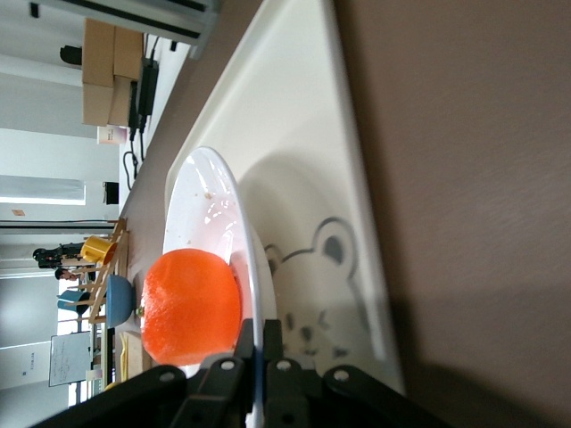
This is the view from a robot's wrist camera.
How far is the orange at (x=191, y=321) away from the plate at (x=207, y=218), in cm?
8.0cm
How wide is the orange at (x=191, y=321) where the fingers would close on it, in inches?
2.2in
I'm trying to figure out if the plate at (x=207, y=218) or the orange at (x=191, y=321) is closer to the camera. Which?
The orange
